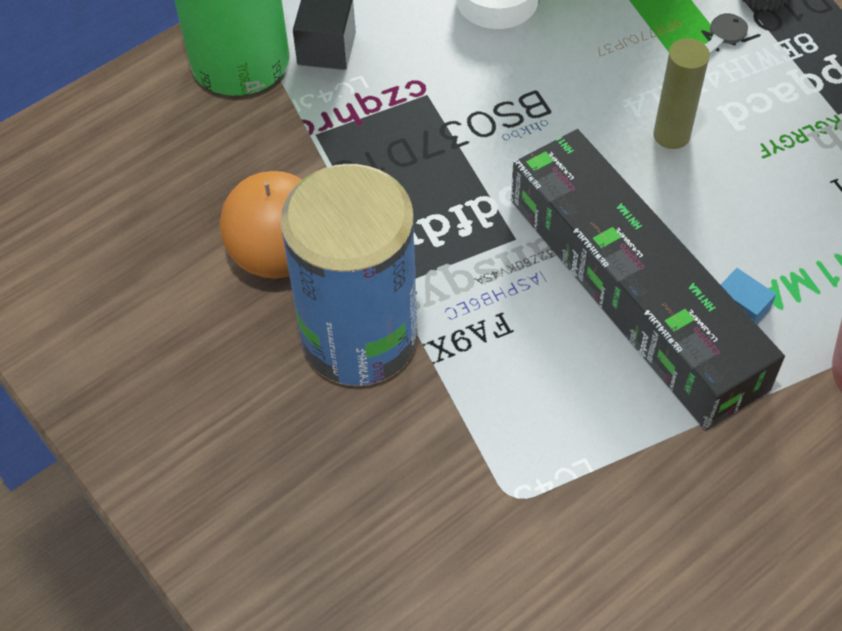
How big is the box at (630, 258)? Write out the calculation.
Actual size ≈ 19.1 cm
Endpoints: (538, 149), (752, 401)
Size in the image = √((752 - 538)² + (401 - 149)²) = 331 px
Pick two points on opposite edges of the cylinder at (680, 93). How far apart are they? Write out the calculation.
Actual size ≈ 2.3 cm
Endpoints: (662, 89), (699, 98)
Size in the image = √((699 - 662)² + (98 - 89)²) = 38 px
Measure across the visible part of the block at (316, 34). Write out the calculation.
Actual size ≈ 4.1 cm
Endpoints: (293, 34), (354, 34)
Size in the image = 354 - 293 = 61 px
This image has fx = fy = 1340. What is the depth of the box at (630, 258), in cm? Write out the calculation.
Depth = focal length × actual size / size in the image = 1340 × 19.1 / 331 = 77.3 cm
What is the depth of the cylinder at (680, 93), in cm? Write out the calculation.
Depth = focal length × actual size / size in the image = 1340 × 2.3 / 38 = 81.1 cm
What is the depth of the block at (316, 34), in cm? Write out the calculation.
Depth = focal length × actual size / size in the image = 1340 × 4.1 / 61 = 90.1 cm
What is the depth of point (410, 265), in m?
0.687
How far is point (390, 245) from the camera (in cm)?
65.7
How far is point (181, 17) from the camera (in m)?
0.826
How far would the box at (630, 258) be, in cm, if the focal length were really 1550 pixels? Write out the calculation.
Depth = focal length × actual size / size in the image = 1550 × 19.1 / 331 = 89.4 cm
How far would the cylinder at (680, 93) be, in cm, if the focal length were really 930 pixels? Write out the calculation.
Depth = focal length × actual size / size in the image = 930 × 2.3 / 38 = 56.3 cm
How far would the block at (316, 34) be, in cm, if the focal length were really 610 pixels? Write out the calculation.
Depth = focal length × actual size / size in the image = 610 × 4.1 / 61 = 41.0 cm
